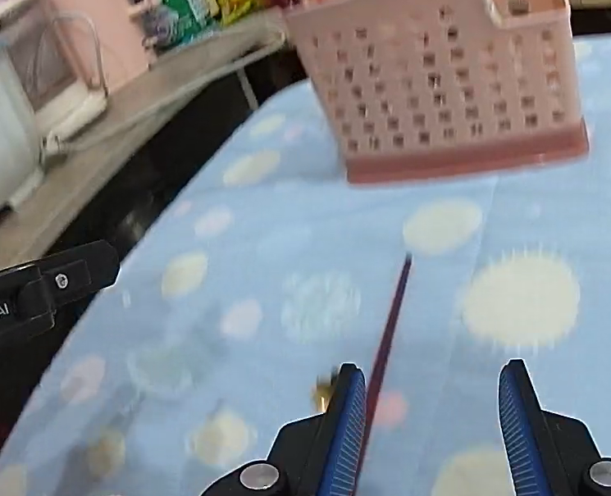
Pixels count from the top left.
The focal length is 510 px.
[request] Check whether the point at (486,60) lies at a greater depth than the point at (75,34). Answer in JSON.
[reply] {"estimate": false}
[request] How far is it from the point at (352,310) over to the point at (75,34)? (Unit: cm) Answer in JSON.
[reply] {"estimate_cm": 66.5}
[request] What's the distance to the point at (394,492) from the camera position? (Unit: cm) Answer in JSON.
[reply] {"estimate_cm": 19.9}
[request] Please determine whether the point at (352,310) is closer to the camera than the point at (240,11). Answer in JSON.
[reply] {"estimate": true}
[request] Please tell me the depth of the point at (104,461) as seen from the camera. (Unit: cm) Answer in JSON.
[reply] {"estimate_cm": 28.4}
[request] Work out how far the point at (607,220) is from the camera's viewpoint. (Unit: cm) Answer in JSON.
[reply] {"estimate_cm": 25.4}
